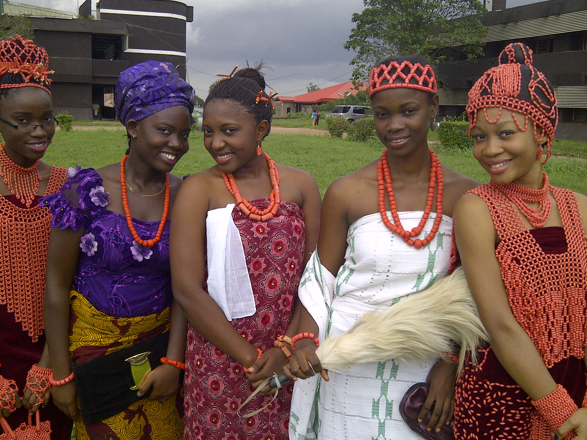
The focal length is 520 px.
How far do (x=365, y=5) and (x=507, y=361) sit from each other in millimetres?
27040

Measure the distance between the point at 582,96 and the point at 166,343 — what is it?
2315 cm

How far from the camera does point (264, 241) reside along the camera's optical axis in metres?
2.13

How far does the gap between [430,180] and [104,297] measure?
1.45m

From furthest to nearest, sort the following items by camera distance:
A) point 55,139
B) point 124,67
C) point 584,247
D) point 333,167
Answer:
1. point 124,67
2. point 55,139
3. point 333,167
4. point 584,247

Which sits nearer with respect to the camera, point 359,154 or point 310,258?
point 310,258

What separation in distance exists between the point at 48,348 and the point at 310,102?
54088mm

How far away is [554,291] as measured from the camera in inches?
70.3

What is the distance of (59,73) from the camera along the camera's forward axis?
102ft

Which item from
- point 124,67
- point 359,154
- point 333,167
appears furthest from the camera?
point 124,67

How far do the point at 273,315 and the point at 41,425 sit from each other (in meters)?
1.20

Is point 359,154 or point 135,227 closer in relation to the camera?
point 135,227

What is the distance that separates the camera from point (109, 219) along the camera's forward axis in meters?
2.13

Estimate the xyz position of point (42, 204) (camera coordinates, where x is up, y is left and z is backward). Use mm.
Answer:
(67, 1049, -2123)

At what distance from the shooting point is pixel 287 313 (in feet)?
7.33

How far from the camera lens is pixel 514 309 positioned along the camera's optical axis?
1.80 meters

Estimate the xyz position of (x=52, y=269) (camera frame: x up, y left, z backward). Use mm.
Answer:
(-205, 1006, -2131)

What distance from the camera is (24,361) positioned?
2.37 m

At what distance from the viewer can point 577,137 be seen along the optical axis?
2151 centimetres

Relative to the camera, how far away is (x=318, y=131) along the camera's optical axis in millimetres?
28134

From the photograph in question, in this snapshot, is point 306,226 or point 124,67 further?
point 124,67

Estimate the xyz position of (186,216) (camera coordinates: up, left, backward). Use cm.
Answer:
(1, 43, -206)

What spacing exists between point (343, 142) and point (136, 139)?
17.6 metres
